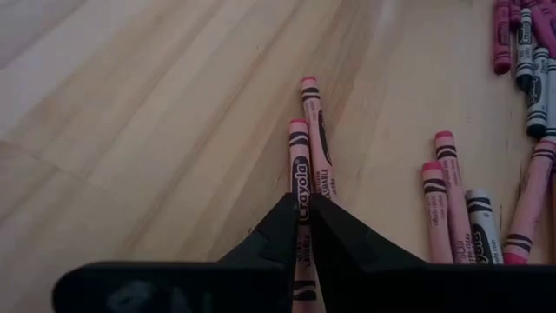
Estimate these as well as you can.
### Suppose you drive the end effector forward by 4 centimetres. Would you still come up short of the pink crayon at (431,173)? (yes/no)
No.

### Looking down the gripper's axis, how far ahead of the tips is the red crayon at (300,168)? Answer in cm. Leave out the unit.
1.5

### What lateral offset do the fingertips have to make up to be aligned with the pink crayon at (431,173)? Answer in cm. Leave out the unit. Count right as positive.
6.1

### Does the end effector need a leftward or rightward shift to align with the magenta crayon at (518,244)?
right

### In the gripper's own coordinates, how far up or down is the pink crayon at (431,173) from its approach axis? Answer in cm. Leave out the unit. Use signs: + is down.
-0.4

